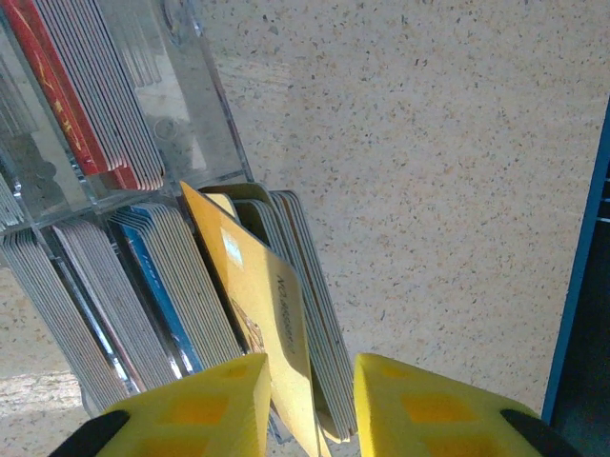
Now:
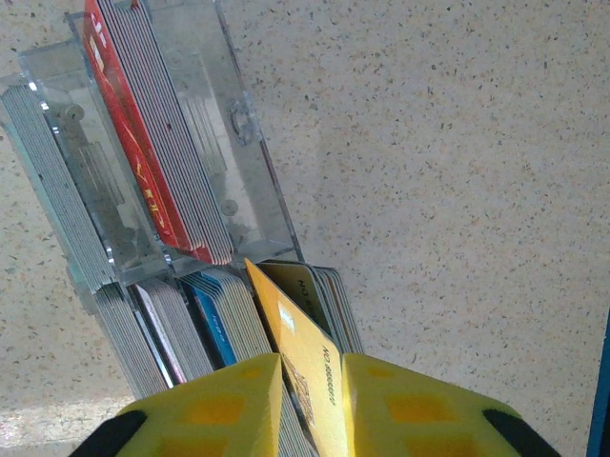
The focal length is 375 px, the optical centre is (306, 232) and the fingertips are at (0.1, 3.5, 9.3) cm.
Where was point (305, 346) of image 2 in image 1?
[257, 283]
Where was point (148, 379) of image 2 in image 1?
[74, 339]
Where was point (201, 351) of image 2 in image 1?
[135, 303]
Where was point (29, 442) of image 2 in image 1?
out of view
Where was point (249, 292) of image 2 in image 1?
[187, 224]
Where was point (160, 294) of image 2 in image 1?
[79, 235]
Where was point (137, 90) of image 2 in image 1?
out of view
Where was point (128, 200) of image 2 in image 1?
[44, 127]
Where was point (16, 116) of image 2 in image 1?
out of view
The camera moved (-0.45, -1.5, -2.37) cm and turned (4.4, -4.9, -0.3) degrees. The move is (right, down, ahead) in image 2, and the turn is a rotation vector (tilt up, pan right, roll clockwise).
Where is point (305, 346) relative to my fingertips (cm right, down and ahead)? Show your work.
Match in image 1: (257, 283)
Lens distortion: small
Corrected for the turn = (257, 283) rotated by (-4.4, 4.9, 0.3) degrees = (289, 312)
Parallax in y = 312 - 346 = -34 px
Pixels from centre = 312 - 232 = 80 px
Depth = (focal length * move down - pixels from centre * move ahead) / parallax = (375 * (-1.5) - 80 * (-2.37)) / (-34) = (-562.5 - (-189.6)) / (-34) = -372.9 / (-34) = 11.0 cm
Right of the camera = (x - centre x) * depth / focal length = (305 - 306) * 11.0 / 375 = 0.0 cm
Down from the camera = (y - centre y) * depth / focal length = (346 - 232) * 11.0 / 375 = 3.3 cm
From the fingertips = (right, down, depth) - fingertips = (0.0, 3.3, 11.0) - (0.1, 3.5, 9.3) = (-0.1, -0.2, 1.7) cm
Between the fingers? maybe
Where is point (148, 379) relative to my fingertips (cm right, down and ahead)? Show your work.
Match in image 1: (74, 339)
Lens distortion: small
Corrected for the turn = (74, 339) rotated by (-4.4, 4.9, 0.3) degrees = (111, 364)
Parallax in x = 111 - 148 = -37 px
Pixels from centre = 111 - 306 = -195 px
Depth = (focal length * move right - pixels from centre * move ahead) / parallax = (375 * (-0.45) - (-195) * (-2.37)) / (-37) = (-168.75 - 462.15) / (-37) = -630.9 / (-37) = 17.1 cm
Right of the camera = (x - centre x) * depth / focal length = (148 - 306) * 17.1 / 375 = -7.2 cm
Down from the camera = (y - centre y) * depth / focal length = (379 - 232) * 17.1 / 375 = 6.7 cm
From the fingertips = (right, down, depth) - fingertips = (-7.2, 6.7, 17.1) - (0.1, 3.5, 9.3) = (-7.3, 3.2, 7.8) cm
Between the fingers? no
